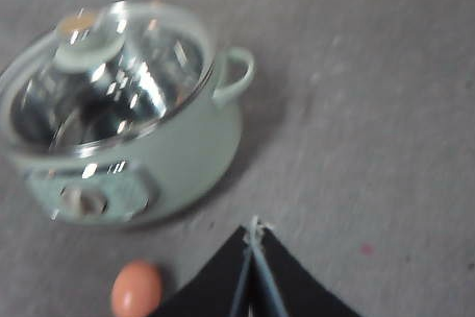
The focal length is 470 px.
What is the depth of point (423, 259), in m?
0.422
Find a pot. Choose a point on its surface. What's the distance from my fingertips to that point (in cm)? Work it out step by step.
Where the fingertips would meet: at (256, 236), depth ≈ 13.4 cm
Pot: at (124, 142), depth ≈ 40.4 cm
Forward = object depth - fingertip depth = 40.4 - 13.4 = 27.0 cm
Right of the fingertips ≈ -11.4 cm
Down from the fingertips ≈ -2.9 cm
Straight-line distance = √(forward² + right² + down²) = √(27.0² + (-11.4)² + (-2.9)²) = 29.5 cm
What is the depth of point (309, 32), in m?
0.685
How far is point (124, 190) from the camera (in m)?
0.426
